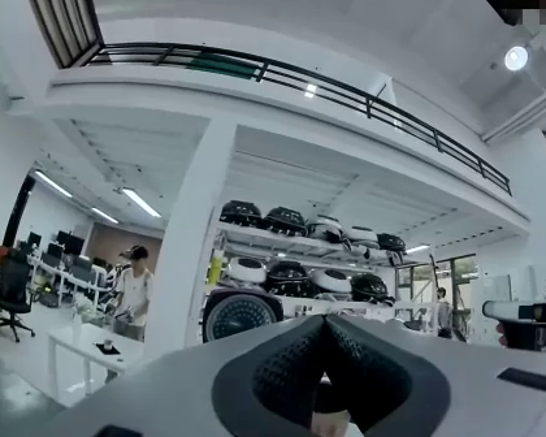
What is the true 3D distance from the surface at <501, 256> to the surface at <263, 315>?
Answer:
Estimated: 17.1 feet.
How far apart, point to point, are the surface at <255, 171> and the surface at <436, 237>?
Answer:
Roughly 13.8 feet in a straight line.
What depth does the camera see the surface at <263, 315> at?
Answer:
Depth: 2.1 feet.
